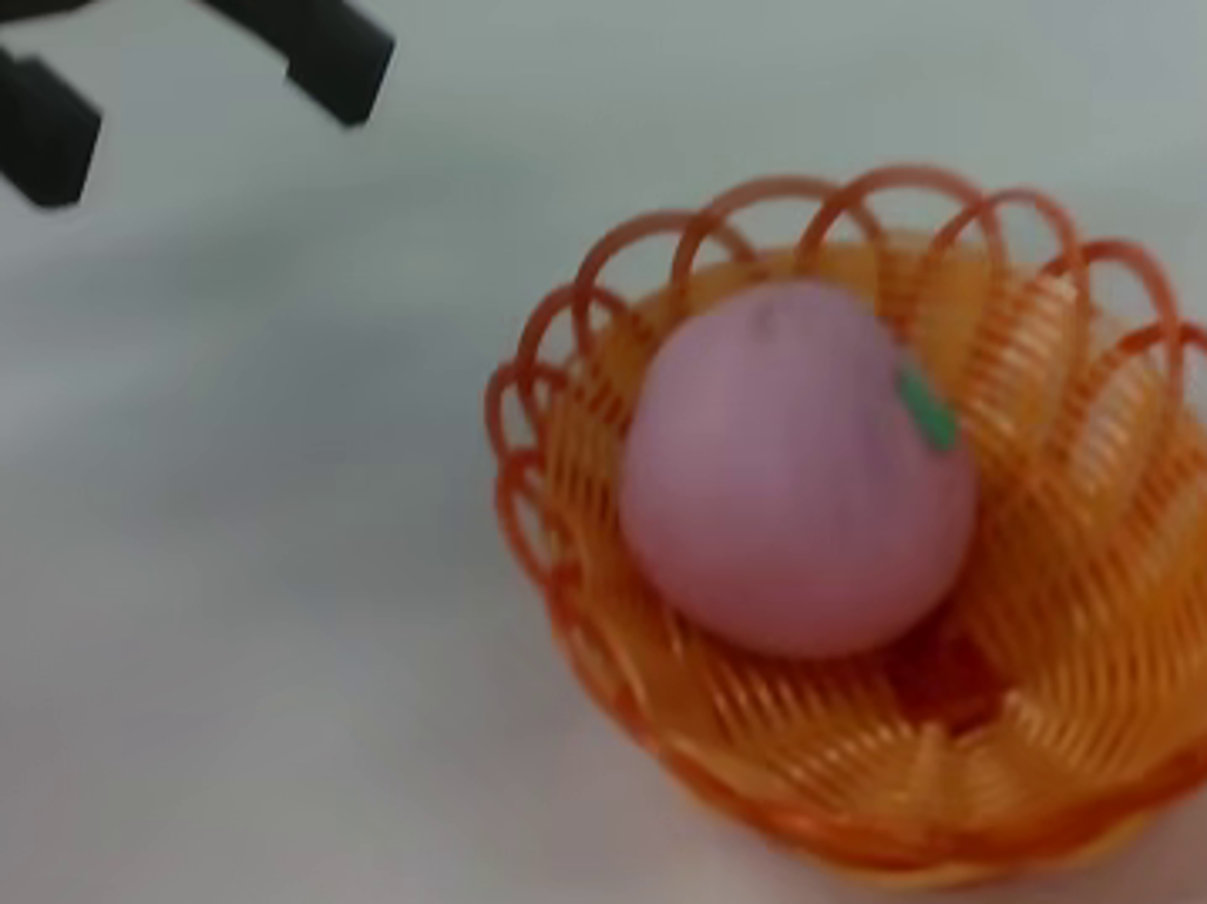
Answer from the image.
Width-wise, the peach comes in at 6.0 cm.
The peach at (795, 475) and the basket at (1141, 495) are 6.7 cm apart.
